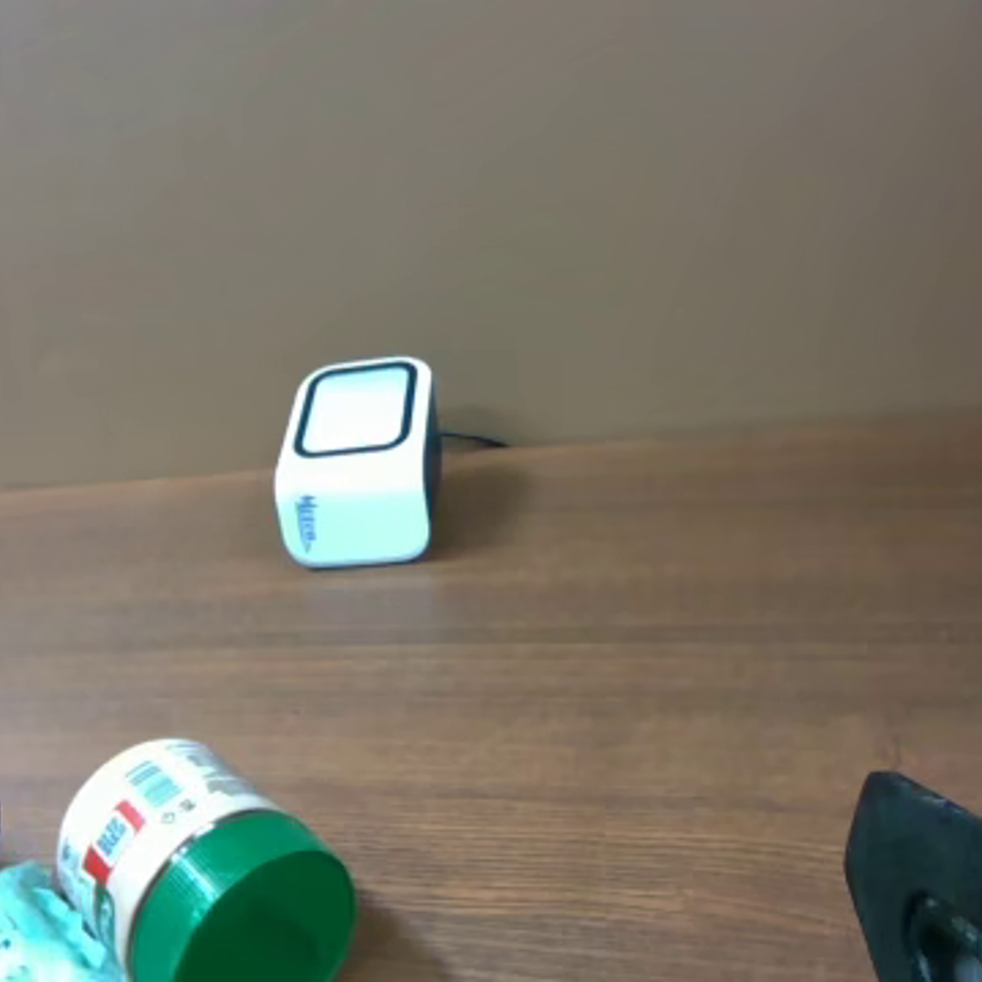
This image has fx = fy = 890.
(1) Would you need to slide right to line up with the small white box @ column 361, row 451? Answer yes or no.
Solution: No.
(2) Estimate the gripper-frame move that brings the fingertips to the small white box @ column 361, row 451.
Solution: 3.8 cm to the left; 12.2 cm down; 40.1 cm forward.
